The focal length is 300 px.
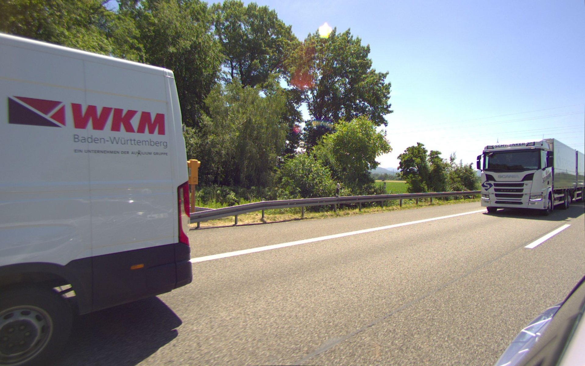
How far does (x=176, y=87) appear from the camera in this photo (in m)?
3.19

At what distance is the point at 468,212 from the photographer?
46.9 feet

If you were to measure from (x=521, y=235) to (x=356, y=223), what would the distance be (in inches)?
178

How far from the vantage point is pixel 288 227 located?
952 centimetres

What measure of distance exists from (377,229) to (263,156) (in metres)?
21.6

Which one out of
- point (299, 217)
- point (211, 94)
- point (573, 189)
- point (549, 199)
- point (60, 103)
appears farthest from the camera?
point (573, 189)

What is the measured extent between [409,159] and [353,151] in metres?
6.71

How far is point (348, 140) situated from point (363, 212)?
739cm

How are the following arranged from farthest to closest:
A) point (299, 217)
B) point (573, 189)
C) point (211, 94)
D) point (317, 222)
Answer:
point (573, 189)
point (299, 217)
point (317, 222)
point (211, 94)

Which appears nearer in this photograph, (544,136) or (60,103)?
(60,103)

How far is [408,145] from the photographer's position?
1046 inches

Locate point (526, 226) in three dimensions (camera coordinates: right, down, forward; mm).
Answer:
(7610, 1456, 9689)

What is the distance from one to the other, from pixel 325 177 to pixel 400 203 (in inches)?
198

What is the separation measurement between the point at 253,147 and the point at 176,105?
23.9m

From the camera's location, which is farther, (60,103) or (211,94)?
(211,94)

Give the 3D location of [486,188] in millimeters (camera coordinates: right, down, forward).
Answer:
(9591, 434, 14688)

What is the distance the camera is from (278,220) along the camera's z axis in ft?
36.9

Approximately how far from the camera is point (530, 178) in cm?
1332

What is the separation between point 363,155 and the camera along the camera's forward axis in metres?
20.6

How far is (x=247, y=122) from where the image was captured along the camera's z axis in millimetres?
29120

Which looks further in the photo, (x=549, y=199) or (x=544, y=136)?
(x=544, y=136)

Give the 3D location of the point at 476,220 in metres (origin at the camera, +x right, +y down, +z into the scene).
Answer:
(6.79, 1.44, 10.94)

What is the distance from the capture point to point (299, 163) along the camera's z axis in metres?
16.8
